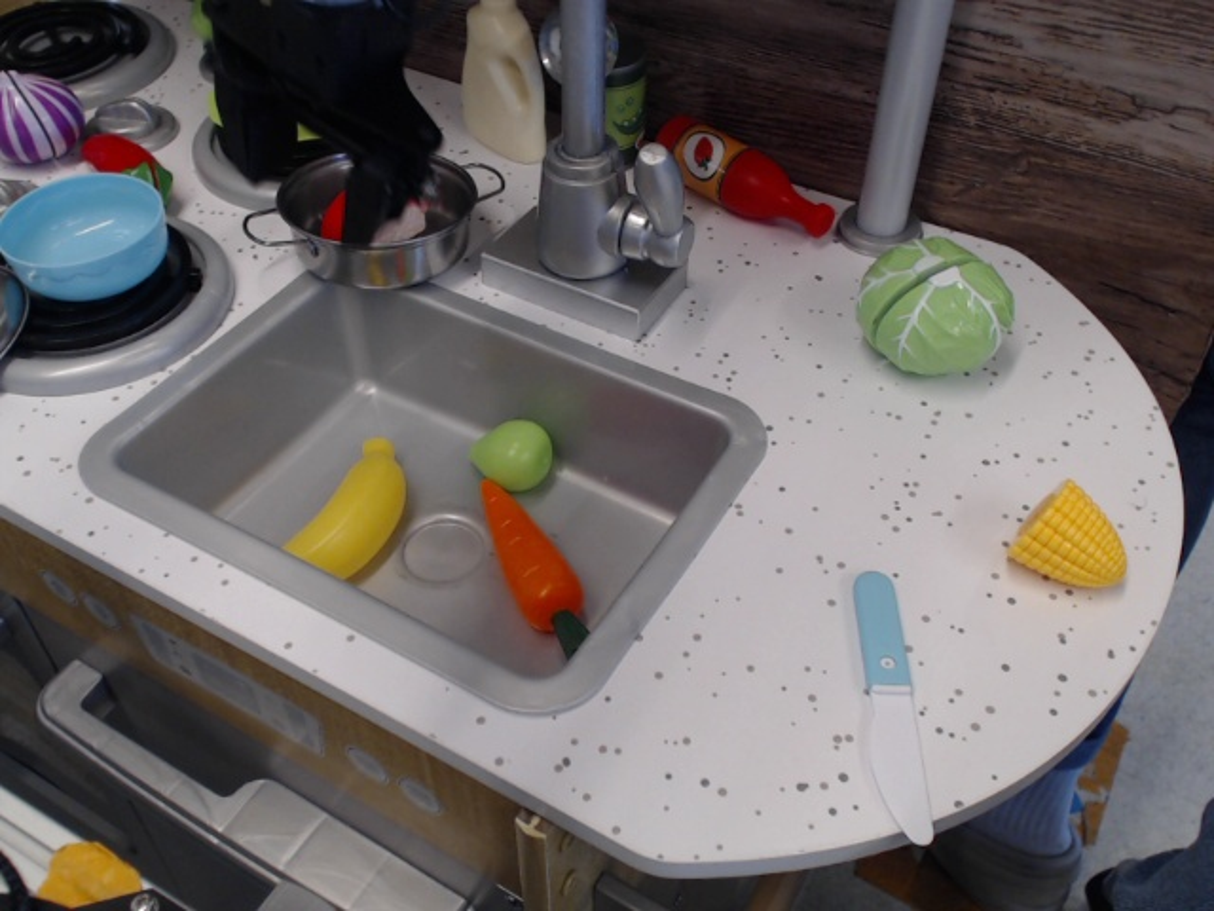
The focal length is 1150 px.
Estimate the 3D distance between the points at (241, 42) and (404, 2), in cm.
6.5
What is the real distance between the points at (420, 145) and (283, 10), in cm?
6.1
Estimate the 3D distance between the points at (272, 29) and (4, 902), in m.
0.28
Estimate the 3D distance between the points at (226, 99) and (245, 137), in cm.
1.8
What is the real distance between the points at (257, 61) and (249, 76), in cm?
0.9
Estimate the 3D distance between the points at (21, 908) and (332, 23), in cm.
27.0
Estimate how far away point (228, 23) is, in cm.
40.7
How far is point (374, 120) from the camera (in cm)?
39.7
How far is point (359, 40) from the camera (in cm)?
39.0
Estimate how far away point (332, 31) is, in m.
0.38
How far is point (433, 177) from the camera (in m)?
0.42
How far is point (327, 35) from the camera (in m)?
0.38
